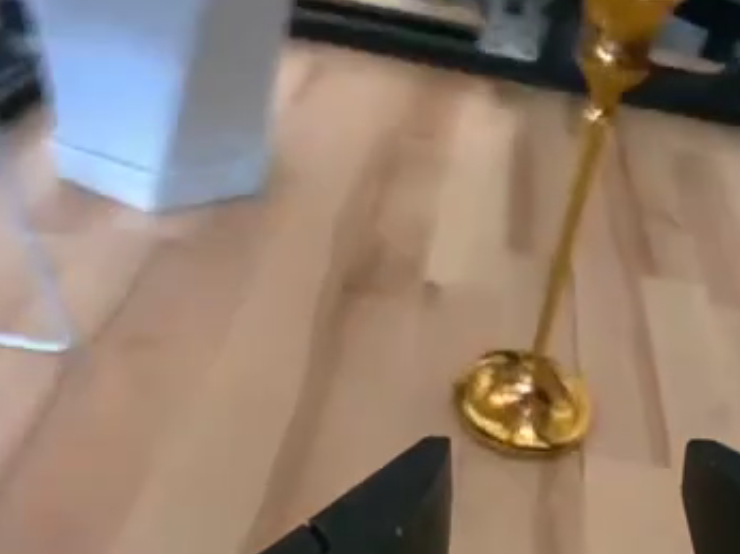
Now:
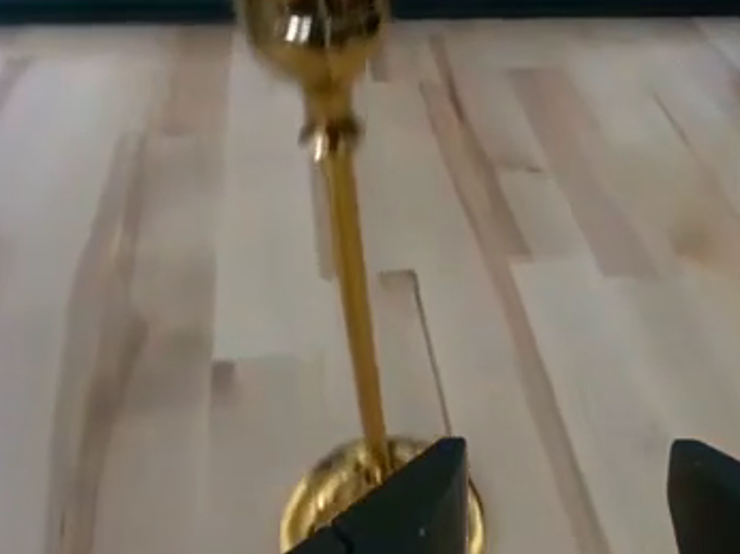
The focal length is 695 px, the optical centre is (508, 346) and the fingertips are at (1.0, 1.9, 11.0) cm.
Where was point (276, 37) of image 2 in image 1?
[589, 54]
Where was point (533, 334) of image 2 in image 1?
[648, 325]
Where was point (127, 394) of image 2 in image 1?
[370, 282]
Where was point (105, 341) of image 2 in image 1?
[359, 248]
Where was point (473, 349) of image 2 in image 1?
[604, 322]
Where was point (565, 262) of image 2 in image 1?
[683, 286]
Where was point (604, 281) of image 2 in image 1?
[709, 306]
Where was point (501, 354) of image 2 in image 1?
[623, 330]
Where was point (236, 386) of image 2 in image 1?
[440, 299]
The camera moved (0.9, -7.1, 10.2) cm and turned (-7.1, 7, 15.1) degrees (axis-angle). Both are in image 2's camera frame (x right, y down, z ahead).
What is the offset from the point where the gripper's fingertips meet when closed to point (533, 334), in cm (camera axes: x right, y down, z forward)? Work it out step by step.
Match in image 1: (648, 325)
Lens distortion: small
Corrected for the turn = (648, 325) rotated by (7.1, -7, -15.1) degrees = (542, 215)
Shift in y = 215 − 334 = -119 px
Pixels from centre = 215 − 346 = -131 px
Depth = (focal length × move down − pixels from centre × move ahead) ÷ shift = (695 × (-7.1) − (-131) × 10.2) ÷ (-119) = (-4934.5 − (-1336.2)) ÷ (-119) = -3598.3 ÷ (-119) = 30.2 cm
Right of the camera = (x − centre x) × depth ÷ focal length = (533 − 508) × 30.2 ÷ 695 = 1.1 cm
Down from the camera = (y − centre y) × depth ÷ focal length = (334 − 346) × 30.2 ÷ 695 = -0.5 cm
Offset = (right, down, depth) − fingertips = (1.1, -0.5, 30.2) − (1.0, 1.9, 11.0) = (0.1, -2.4, 19.2) cm
Between the fingers? no
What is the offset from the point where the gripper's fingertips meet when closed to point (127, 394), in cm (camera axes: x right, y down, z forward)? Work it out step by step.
Match in image 1: (370, 282)
Lens distortion: small
Corrected for the turn = (370, 282) rotated by (7.1, -7, -15.1) degrees = (253, 243)
Shift in y = 243 − 394 = -151 px
Pixels from centre = 243 − 346 = -103 px
Depth = (focal length × move down − pixels from centre × move ahead) ÷ shift = (695 × (-7.1) − (-103) × 10.2) ÷ (-151) = (-4934.5 − (-1050.6)) ÷ (-151) = -3883.9 ÷ (-151) = 25.7 cm
Right of the camera = (x − centre x) × depth ÷ focal length = (127 − 508) × 25.7 ÷ 695 = -14.1 cm
Down from the camera = (y − centre y) × depth ÷ focal length = (394 − 346) × 25.7 ÷ 695 = 1.8 cm
Offset = (right, down, depth) − fingertips = (-14.1, 1.8, 25.7) − (1.0, 1.9, 11.0) = (-15.1, -0.1, 14.7) cm
Between the fingers? no
